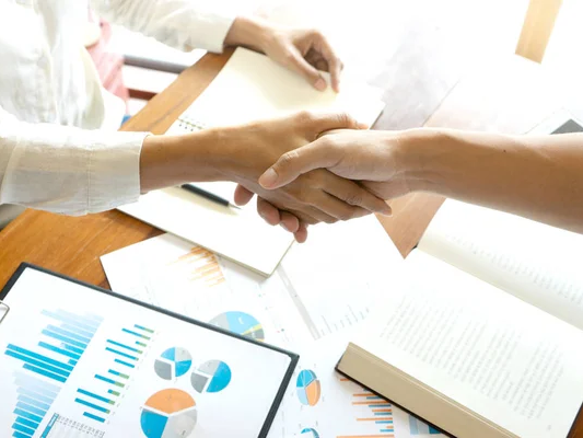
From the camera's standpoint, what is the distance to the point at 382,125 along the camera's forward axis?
1075 mm

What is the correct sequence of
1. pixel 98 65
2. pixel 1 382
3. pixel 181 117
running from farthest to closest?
pixel 98 65 > pixel 181 117 > pixel 1 382

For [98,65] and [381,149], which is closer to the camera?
[381,149]

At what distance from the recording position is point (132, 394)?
73cm

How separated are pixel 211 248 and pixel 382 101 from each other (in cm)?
47

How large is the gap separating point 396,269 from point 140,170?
41 cm

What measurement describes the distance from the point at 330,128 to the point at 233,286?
0.31 meters

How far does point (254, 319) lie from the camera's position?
820mm

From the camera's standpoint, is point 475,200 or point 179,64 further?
point 179,64

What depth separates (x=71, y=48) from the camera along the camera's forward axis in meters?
1.09

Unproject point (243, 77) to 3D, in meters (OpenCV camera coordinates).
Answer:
(-0.09, -0.27, 1.11)

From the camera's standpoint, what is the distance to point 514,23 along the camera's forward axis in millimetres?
1350

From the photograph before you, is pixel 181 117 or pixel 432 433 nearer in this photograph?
pixel 432 433

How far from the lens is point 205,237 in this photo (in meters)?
0.89

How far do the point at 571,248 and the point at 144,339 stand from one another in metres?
0.64

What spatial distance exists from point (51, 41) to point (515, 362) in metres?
0.92

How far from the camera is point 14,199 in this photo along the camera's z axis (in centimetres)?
83

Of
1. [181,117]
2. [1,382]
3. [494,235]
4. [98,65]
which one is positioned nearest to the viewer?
[1,382]

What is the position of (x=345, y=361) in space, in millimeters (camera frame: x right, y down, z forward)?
(71, 190, 762)

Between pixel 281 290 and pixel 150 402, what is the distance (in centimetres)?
24

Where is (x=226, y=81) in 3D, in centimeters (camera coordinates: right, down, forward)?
(-12, -26, 110)

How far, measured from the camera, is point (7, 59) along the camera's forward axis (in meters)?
0.95

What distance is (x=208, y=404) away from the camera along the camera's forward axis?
733 mm
